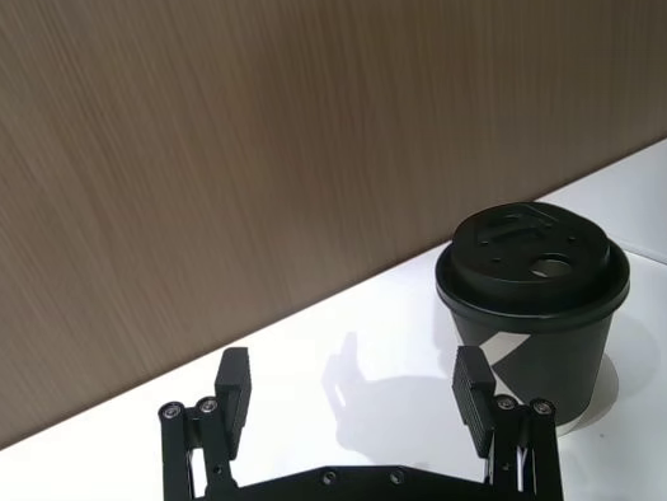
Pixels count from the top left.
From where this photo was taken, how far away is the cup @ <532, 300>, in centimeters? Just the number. 21.1
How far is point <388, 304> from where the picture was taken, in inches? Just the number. 16.0
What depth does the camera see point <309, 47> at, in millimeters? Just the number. 346
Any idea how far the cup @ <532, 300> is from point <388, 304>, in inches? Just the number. 7.9
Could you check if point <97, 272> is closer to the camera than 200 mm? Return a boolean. False
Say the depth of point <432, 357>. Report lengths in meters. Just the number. 0.345
